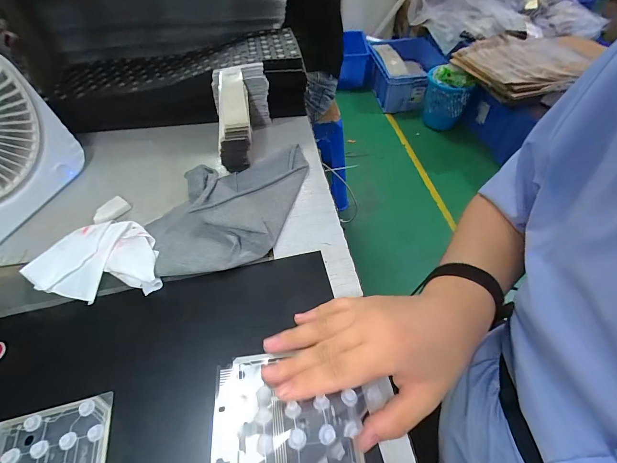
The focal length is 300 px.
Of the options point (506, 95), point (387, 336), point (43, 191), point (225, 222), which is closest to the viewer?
point (387, 336)

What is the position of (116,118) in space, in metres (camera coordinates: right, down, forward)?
(-0.289, -0.170, 0.455)

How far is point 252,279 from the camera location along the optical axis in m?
0.305

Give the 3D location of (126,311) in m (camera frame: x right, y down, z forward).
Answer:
(-0.170, 0.075, 0.283)

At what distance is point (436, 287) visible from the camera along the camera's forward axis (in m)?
0.275

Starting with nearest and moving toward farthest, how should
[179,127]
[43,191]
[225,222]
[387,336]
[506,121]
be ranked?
[387,336] → [225,222] → [43,191] → [179,127] → [506,121]

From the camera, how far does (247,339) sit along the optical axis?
276mm

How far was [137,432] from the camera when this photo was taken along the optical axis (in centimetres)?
22.7

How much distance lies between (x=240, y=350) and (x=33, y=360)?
7.74 inches

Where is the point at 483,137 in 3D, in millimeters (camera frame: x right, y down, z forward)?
(1102, -594, 1898)

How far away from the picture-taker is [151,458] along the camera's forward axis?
0.718 ft

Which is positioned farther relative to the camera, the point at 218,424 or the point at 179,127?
the point at 179,127

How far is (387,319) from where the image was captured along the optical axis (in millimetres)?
222

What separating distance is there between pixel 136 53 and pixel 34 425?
0.599 metres

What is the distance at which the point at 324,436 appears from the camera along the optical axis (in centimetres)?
18.2

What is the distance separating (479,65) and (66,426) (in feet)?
7.287

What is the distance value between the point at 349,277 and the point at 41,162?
1.245ft

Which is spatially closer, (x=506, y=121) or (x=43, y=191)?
(x=43, y=191)

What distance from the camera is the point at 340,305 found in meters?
0.257

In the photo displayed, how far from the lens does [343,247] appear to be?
32.5 centimetres

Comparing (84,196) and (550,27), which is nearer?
(84,196)

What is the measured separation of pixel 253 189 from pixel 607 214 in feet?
1.019

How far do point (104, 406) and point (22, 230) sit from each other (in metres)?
0.248
